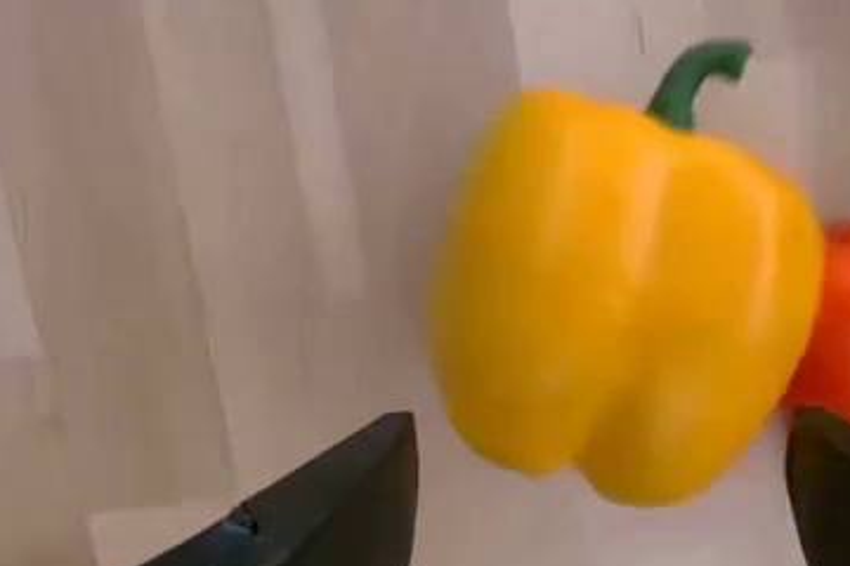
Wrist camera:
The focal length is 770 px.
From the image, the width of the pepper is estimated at 3.0 inches.
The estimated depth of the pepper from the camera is 5.1 inches.
